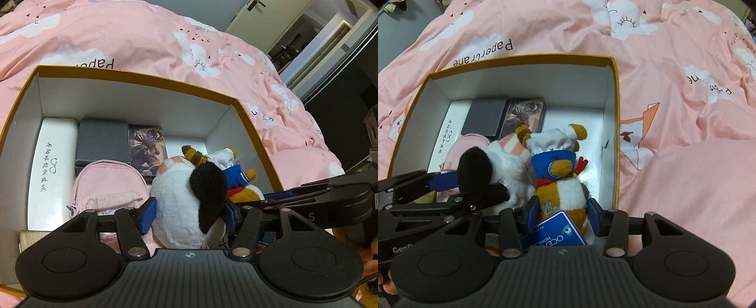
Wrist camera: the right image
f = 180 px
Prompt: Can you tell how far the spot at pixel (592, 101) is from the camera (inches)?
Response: 10.4in

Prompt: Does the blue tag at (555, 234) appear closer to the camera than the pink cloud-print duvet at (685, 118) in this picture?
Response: yes

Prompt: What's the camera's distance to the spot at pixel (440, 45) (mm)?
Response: 318mm

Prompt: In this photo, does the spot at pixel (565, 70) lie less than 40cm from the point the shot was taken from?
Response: yes

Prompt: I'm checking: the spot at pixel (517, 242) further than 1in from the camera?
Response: yes

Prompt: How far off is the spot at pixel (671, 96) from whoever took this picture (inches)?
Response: 9.4in

